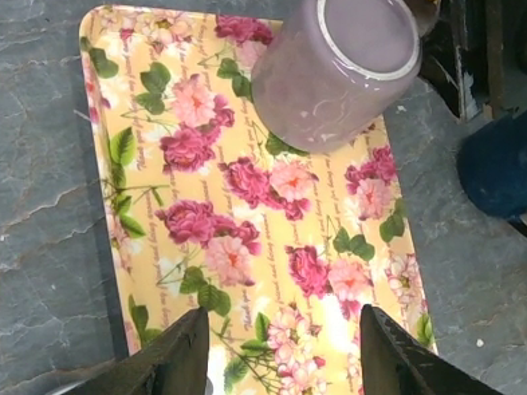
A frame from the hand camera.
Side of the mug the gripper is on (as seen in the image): left
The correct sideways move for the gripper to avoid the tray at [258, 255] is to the right.
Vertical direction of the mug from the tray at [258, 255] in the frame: up
